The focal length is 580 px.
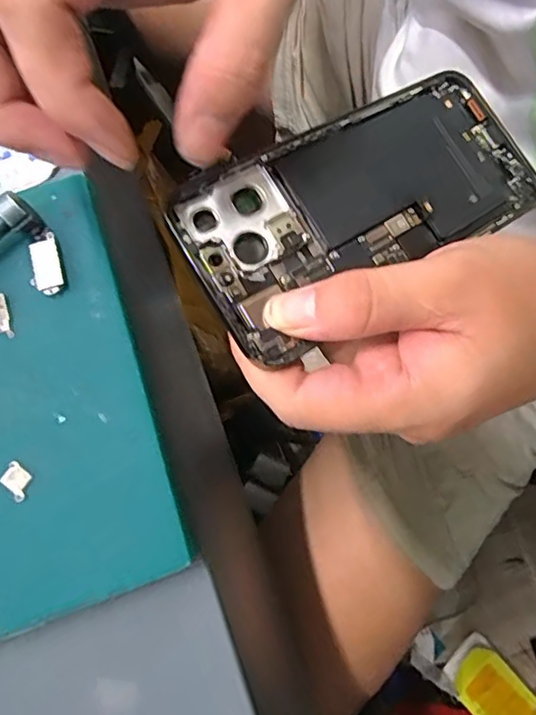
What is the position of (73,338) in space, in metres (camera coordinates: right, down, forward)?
(-0.077, -0.010, 0.245)

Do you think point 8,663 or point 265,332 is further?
point 8,663

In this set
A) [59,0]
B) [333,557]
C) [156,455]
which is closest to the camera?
[59,0]

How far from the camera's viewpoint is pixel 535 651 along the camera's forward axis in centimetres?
89.1

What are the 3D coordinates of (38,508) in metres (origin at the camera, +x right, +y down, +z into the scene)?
(-0.084, 0.053, 0.241)

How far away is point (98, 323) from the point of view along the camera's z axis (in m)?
0.24

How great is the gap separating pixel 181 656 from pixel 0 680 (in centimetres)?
6.9

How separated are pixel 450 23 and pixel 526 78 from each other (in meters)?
0.09

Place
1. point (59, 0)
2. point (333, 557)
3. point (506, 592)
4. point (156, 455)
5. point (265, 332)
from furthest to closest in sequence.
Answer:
point (506, 592) > point (333, 557) > point (156, 455) > point (265, 332) > point (59, 0)

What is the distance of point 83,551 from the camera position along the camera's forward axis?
0.24 m

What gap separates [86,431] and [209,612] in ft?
0.28

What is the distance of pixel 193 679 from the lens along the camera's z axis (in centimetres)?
24.4

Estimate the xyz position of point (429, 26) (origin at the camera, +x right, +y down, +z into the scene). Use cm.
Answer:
(11.4, -23.4, 36.4)

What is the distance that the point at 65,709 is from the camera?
0.25m

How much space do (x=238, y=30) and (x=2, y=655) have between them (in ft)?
0.81

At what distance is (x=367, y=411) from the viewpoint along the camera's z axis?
0.20m

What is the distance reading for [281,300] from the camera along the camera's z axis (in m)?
0.21

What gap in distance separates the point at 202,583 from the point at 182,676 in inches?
1.25

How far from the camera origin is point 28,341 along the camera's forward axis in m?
0.25

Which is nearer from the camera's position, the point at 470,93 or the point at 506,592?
the point at 470,93

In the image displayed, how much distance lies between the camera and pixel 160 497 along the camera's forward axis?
237 millimetres

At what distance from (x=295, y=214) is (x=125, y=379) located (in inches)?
3.70

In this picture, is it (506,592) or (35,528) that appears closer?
(35,528)
